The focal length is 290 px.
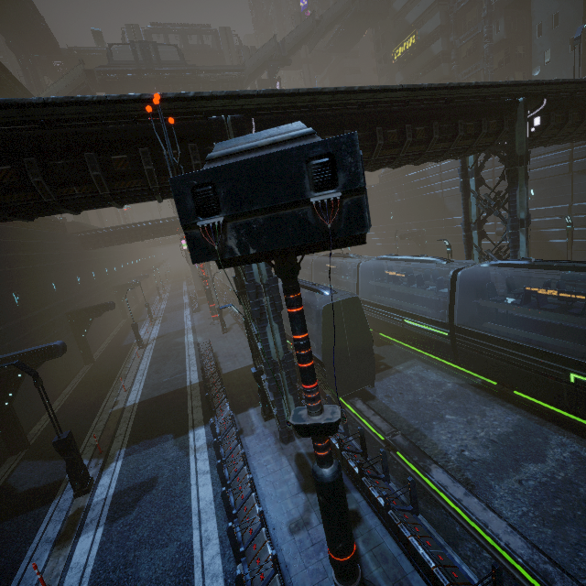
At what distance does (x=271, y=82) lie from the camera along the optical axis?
41.4m

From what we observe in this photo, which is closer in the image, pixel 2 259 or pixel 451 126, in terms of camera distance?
pixel 451 126

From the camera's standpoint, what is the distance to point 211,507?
377 inches

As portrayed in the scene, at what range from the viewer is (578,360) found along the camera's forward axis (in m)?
9.90

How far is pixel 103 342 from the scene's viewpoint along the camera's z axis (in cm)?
3194

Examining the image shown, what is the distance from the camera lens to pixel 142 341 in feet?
90.4

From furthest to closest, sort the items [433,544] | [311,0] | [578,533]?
[311,0], [578,533], [433,544]

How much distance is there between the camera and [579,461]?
9922 millimetres

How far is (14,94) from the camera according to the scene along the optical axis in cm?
2961

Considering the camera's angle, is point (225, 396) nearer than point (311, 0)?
Yes

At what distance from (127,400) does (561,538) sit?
20.1 m

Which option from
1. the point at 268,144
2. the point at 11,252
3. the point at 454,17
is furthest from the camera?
the point at 454,17

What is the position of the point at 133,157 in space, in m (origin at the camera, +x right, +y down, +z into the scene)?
(-4.49, -3.79, 8.23)

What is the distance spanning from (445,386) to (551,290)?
7.02 meters

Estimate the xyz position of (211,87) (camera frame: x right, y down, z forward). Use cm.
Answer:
(-1098, -2787, 3972)

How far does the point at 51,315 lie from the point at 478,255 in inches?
1185

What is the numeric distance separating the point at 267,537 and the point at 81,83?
4780 centimetres

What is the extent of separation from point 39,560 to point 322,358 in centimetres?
1136

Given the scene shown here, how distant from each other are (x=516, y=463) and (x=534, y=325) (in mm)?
6387

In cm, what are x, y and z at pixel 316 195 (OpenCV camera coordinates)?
(31, -128, 383)

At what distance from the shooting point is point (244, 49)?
44969mm

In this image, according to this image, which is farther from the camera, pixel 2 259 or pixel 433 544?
pixel 2 259

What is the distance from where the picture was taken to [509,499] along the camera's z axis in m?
9.13
